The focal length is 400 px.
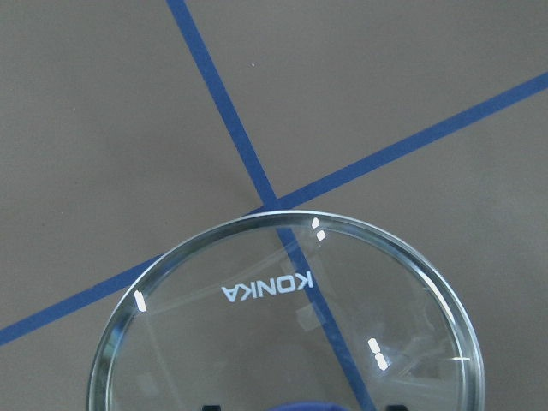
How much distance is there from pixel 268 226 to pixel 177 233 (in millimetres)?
86

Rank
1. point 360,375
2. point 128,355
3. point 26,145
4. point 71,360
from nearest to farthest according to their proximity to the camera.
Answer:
point 128,355
point 360,375
point 26,145
point 71,360

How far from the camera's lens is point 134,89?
254 millimetres

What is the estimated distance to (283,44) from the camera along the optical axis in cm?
25.5

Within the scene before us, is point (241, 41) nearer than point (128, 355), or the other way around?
point (128, 355)

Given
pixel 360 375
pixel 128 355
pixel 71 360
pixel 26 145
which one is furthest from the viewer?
pixel 71 360

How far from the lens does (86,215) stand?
0.26 m

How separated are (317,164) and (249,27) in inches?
3.85

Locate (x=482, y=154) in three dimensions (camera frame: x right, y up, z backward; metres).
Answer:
(0.143, 0.036, -0.273)

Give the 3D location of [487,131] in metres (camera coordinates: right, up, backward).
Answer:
(0.146, 0.052, -0.271)

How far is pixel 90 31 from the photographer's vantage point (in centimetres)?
24.8

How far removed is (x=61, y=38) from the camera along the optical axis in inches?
9.74

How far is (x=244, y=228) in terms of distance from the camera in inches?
8.19

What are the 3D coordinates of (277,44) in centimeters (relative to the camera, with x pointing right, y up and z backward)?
(0.2, 10.4, -25.5)

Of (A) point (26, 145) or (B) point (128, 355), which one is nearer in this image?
(B) point (128, 355)

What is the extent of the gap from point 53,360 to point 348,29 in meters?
0.30

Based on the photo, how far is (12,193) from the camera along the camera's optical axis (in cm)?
25.9

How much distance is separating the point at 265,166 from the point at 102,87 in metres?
0.12

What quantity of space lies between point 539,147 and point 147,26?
0.901 feet

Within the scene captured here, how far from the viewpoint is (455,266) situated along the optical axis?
0.28 meters

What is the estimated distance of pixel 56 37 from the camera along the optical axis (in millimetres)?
247

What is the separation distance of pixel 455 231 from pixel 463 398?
117mm

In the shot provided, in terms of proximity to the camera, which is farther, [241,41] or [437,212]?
[437,212]
